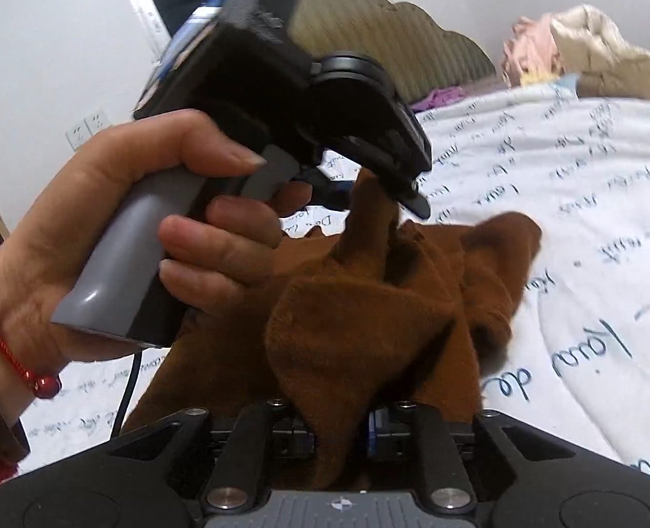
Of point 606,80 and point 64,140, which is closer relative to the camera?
point 606,80

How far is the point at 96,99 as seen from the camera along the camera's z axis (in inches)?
44.78

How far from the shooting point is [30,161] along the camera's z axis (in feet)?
3.435

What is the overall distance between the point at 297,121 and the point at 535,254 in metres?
0.156

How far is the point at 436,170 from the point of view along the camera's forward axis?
42.4 centimetres

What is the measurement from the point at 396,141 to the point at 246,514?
0.172 metres

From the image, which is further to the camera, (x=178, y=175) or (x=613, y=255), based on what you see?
(x=613, y=255)

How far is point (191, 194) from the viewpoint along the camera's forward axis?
0.148 m

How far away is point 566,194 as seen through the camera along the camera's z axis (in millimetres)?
242

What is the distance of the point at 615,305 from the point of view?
139 mm

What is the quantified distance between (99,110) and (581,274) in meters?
1.502

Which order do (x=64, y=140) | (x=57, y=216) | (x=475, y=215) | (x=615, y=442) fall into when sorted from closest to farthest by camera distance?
(x=615, y=442)
(x=57, y=216)
(x=475, y=215)
(x=64, y=140)

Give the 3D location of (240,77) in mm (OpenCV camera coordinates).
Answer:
(-38, -84, 153)

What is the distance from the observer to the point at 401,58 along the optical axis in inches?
64.98

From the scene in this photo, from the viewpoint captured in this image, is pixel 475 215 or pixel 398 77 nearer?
pixel 475 215

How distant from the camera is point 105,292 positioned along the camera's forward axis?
0.397 feet

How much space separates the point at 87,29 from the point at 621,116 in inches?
64.92

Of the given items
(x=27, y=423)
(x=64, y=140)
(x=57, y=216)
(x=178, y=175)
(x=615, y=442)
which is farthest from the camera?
(x=64, y=140)

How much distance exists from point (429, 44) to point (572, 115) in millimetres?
1725

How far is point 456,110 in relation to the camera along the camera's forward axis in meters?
0.644

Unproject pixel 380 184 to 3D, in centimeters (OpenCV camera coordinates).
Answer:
(2.9, -4.2, 19.7)

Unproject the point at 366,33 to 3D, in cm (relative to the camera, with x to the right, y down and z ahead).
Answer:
(18.4, -109.4, 155.0)

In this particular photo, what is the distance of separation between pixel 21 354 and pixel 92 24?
158.5 cm
